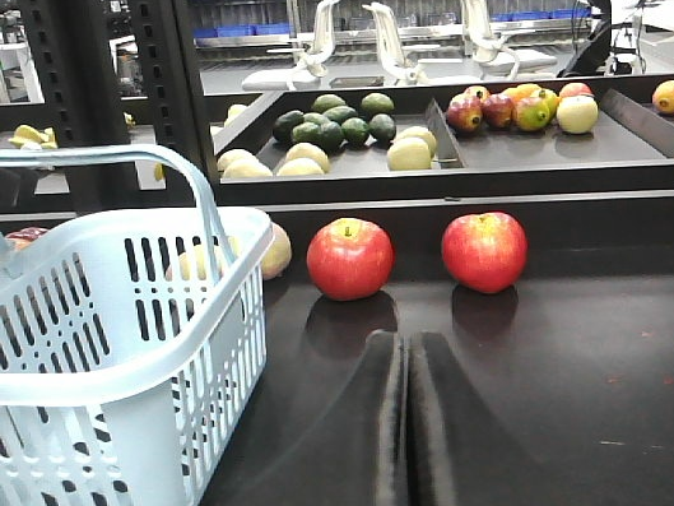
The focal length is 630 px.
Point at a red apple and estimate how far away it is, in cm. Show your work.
Location: (486, 244)
Endpoints: (442, 252), (526, 252)
Apparent span = 526 - 442 = 84 px
Real span: about 9.4 cm
Depth = focal length * real span / apparent span = 630 * 9.4 / 84 = 70.5 cm
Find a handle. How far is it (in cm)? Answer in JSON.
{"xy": [21, 158], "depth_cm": 41.7}
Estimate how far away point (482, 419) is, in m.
0.087
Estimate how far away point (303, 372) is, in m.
0.597
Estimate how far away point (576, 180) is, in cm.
89.5
